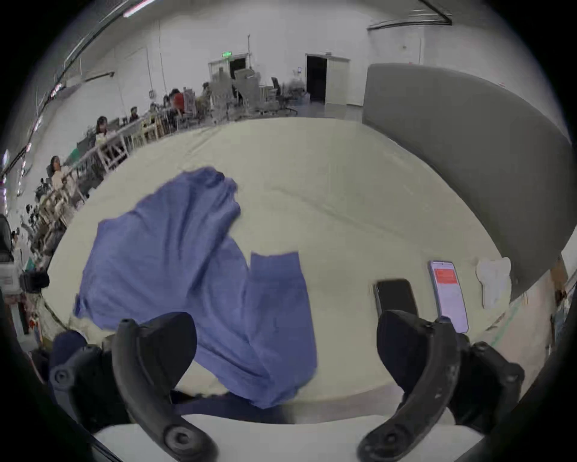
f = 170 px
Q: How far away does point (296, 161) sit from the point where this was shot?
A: approximately 55.8 centimetres
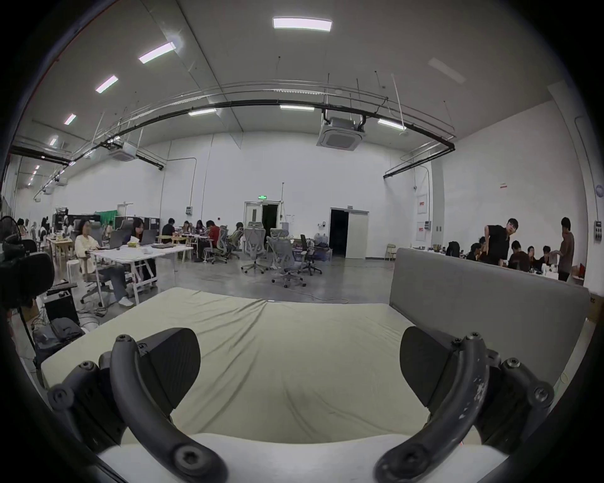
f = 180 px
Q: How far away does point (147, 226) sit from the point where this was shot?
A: approximately 599.9 centimetres
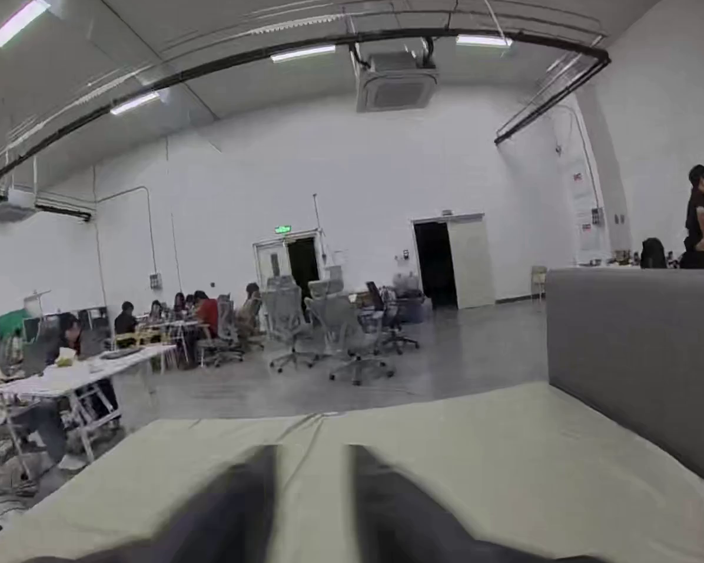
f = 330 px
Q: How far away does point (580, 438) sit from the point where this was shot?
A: approximately 84.2 centimetres
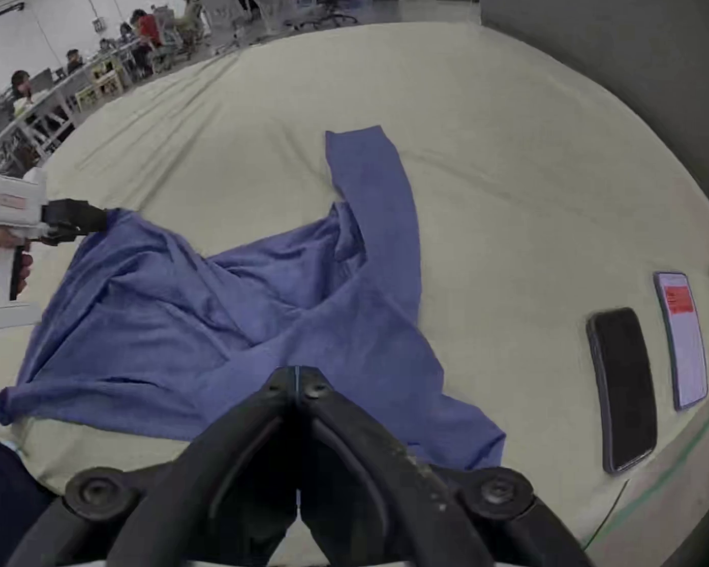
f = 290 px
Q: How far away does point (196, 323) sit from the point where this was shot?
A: approximately 25.2 centimetres
